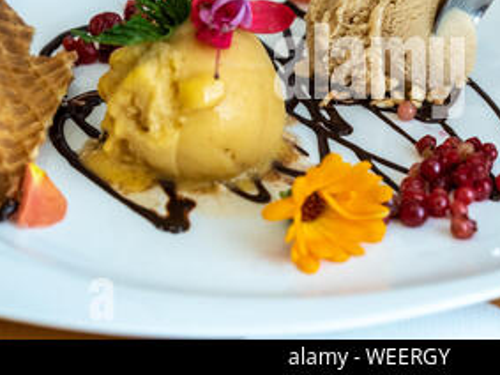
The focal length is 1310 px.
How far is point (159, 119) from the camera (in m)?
0.401
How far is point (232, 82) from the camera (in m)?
0.405
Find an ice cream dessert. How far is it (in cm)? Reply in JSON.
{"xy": [184, 78], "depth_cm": 40.0}
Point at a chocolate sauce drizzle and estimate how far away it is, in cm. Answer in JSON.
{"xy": [295, 108], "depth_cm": 44.3}
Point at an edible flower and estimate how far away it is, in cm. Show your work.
Position in the image: (333, 213)
Endpoints: (290, 243), (380, 179)
Size in the image = sqrt((380 - 290)^2 + (243 - 179)^2) = 110 px
Real size: about 3.2 cm
Depth = focal length * real size / size in the image = 1310 * 3.2 / 110 = 38.1 cm
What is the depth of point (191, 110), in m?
0.400
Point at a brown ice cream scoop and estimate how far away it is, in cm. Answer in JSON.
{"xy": [384, 30], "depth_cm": 44.9}
